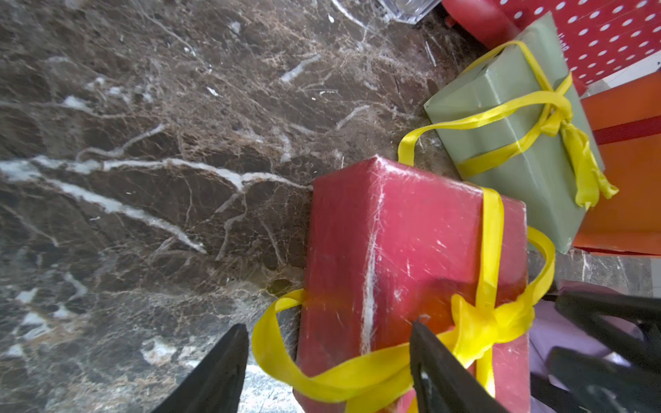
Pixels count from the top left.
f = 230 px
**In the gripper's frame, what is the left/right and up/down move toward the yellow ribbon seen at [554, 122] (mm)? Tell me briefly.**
The offset is 184 mm right and 60 mm up.

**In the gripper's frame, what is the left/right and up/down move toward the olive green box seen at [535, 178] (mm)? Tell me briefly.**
The offset is 174 mm right and 21 mm up.

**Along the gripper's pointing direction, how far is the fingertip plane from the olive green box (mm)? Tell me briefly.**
Around 119 mm forward.

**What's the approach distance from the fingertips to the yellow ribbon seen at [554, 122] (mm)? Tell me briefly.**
Around 133 mm to go.

